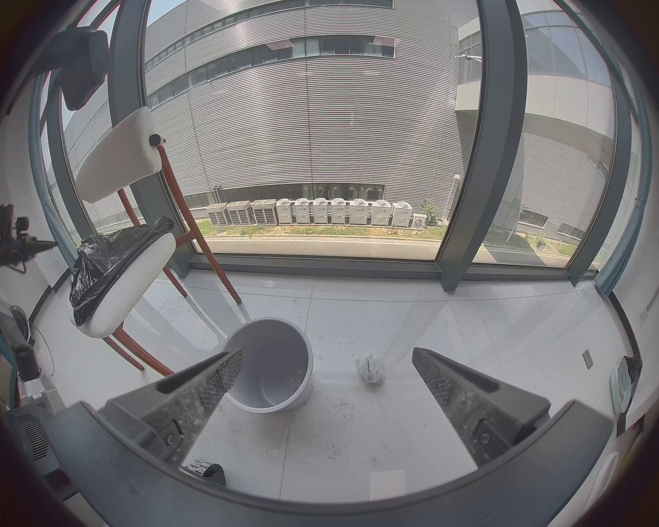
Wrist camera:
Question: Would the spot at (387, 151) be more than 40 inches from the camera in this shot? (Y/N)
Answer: N.

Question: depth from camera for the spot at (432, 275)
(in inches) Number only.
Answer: 31.3

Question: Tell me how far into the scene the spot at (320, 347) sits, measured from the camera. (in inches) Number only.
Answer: 23.0

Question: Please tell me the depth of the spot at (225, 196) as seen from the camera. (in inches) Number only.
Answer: 28.1

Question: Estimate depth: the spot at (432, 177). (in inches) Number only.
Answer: 23.2

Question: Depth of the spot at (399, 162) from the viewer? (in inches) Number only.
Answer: 22.6

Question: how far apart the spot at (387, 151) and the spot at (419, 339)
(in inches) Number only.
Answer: 27.2

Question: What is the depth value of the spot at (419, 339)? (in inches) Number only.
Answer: 23.0

